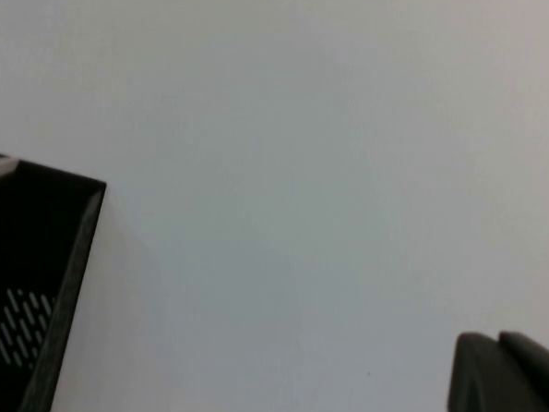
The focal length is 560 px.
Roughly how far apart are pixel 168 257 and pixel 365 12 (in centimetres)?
31.2

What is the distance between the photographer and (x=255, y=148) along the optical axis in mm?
557

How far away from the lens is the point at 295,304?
1.907 feet

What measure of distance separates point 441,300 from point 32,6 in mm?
499

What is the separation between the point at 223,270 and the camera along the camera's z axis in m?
0.568

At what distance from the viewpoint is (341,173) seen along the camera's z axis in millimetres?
571

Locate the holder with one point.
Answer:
(34, 267)

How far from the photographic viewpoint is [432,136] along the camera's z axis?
57.9 centimetres

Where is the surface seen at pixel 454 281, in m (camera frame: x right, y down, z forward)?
(0.192, 0.081, 0.600)

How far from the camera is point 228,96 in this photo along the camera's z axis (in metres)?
0.548

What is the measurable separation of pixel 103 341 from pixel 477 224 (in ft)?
1.336

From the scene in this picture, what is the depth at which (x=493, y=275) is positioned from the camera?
1.986 ft

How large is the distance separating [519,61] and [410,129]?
132mm

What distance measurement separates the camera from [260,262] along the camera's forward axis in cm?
57.1

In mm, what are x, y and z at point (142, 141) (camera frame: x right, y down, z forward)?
(-128, -63, 543)
